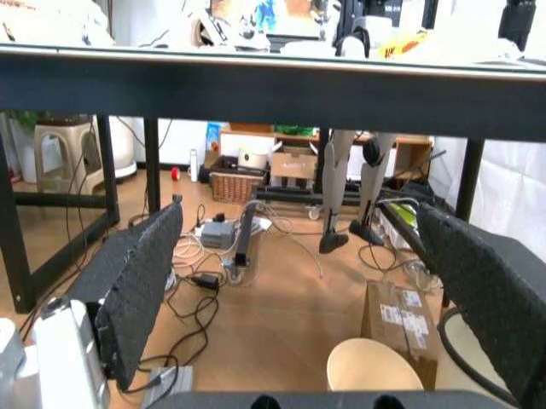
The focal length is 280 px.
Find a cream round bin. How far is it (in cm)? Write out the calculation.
Location: (363, 364)
Edges: (327, 365), (408, 363)
Apparent size = sqrt((408 - 327)**2 + (365 - 363)**2) = 81 px
Actual size ~ 20.9 cm
Distance = focal length * actual size / apparent size = 280 * 20.9 / 81 = 72.2 cm
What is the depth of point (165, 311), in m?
1.206
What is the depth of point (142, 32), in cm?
251.1
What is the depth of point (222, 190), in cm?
221.3
